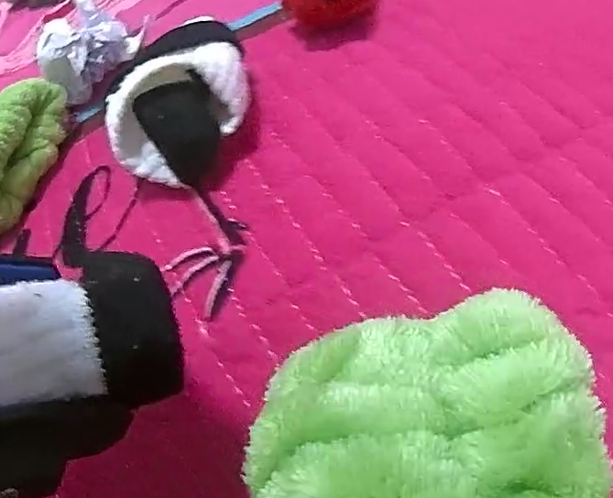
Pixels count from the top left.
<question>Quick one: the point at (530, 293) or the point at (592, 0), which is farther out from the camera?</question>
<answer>The point at (592, 0)</answer>
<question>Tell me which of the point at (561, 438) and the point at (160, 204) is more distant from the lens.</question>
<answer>The point at (160, 204)</answer>
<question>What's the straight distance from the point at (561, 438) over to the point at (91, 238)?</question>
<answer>About 23.7 centimetres</answer>
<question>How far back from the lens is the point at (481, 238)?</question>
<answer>About 20.2 centimetres</answer>
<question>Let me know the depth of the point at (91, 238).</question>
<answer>About 25.9 centimetres</answer>
